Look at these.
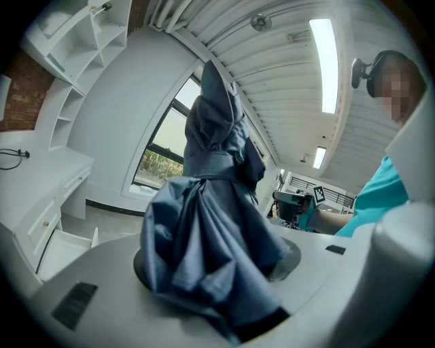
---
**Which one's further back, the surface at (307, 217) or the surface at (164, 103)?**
The surface at (164, 103) is the farther one.

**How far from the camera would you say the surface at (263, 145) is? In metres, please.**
Depth: 3.08 m.

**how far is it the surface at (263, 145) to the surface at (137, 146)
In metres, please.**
Somewhere around 3.26 m.

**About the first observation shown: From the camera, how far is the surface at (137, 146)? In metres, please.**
Roughly 1.09 m.

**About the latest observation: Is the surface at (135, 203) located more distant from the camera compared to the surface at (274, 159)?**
No.

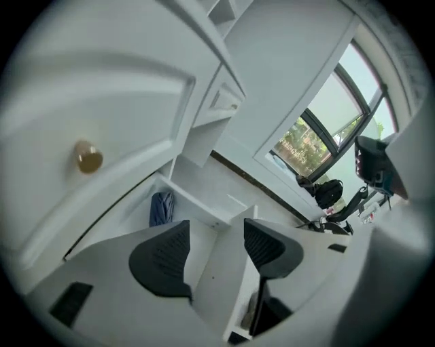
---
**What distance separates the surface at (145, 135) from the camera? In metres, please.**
Estimated at 0.12 m.

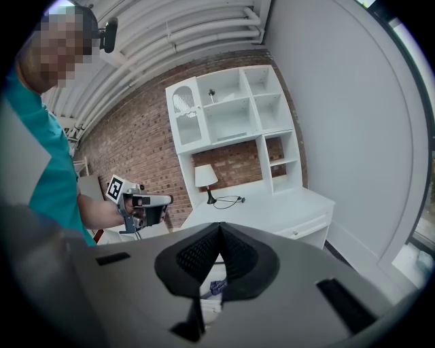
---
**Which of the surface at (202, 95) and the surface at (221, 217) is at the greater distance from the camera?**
The farther one is the surface at (202, 95).

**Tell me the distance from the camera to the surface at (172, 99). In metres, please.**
Roughly 0.73 m from the viewpoint.

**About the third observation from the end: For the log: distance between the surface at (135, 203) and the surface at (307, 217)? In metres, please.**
Around 1.80 m, point to point.

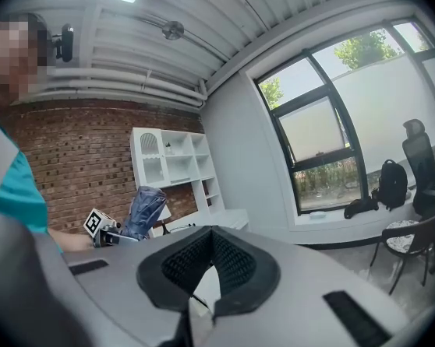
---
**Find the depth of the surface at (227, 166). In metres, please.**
Somewhere near 1.87 m.

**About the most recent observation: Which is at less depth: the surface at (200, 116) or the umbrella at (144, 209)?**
Going with the umbrella at (144, 209).

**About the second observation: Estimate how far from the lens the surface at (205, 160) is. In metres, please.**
Its depth is about 0.98 m.

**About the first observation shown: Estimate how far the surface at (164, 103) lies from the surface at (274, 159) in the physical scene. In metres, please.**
Close to 4.01 m.

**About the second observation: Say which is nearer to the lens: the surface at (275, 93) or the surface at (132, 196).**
The surface at (132, 196).

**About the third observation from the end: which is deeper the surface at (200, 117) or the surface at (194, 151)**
My answer is the surface at (194, 151).

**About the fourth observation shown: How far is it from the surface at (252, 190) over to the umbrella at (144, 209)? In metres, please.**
Approximately 1.52 m.

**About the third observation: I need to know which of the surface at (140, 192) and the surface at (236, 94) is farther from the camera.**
I think the surface at (236, 94).

